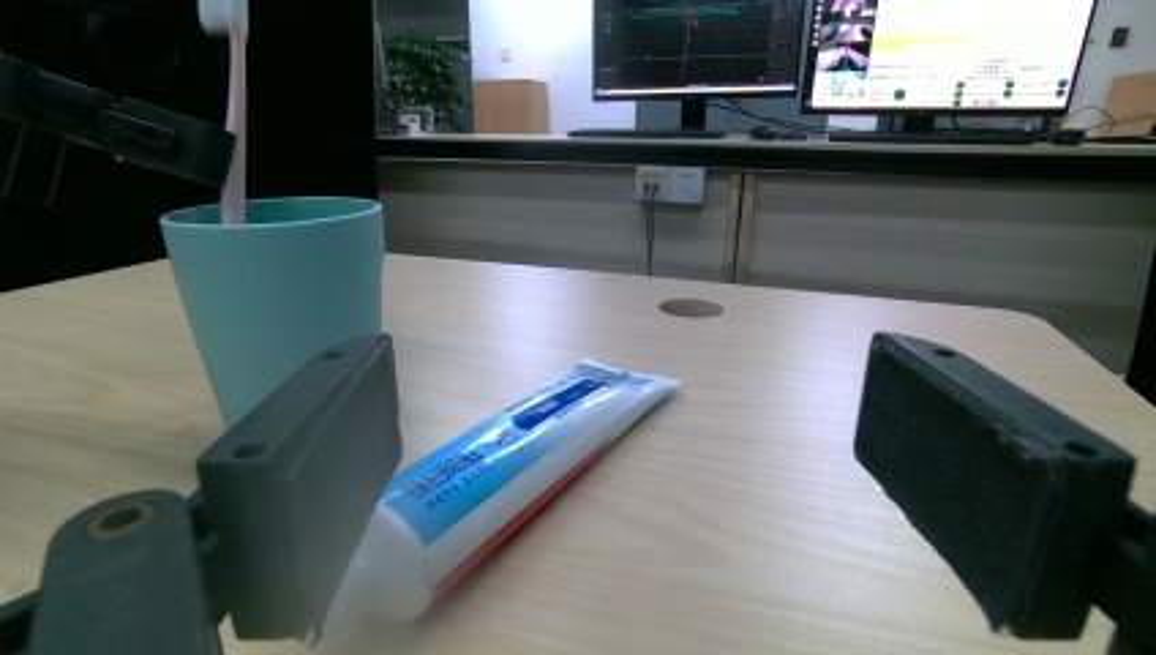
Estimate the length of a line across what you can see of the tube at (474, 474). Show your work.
Real span ≈ 3.6 cm
Edge pixels: (447, 444), (520, 525)
Apparent span = √((520 − 447)² + (525 − 444)²) = 109 px
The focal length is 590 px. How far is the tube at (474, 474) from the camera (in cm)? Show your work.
Distance = focal length × real span ÷ apparent span = 590 × 3.6 ÷ 109 = 19.5 cm
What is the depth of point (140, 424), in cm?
28.0
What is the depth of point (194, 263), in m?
0.220
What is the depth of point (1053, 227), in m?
1.254
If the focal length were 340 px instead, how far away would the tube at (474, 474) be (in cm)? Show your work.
Distance = focal length × real span ÷ apparent span = 340 × 3.6 ÷ 109 = 11.2 cm
